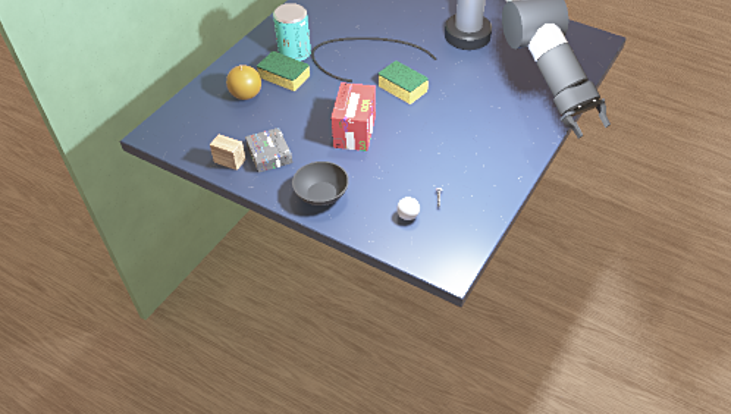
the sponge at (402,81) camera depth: 1.59 metres
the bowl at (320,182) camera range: 1.44 metres
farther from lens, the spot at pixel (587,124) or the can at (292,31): the spot at pixel (587,124)
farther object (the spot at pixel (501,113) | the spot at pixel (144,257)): the spot at pixel (144,257)
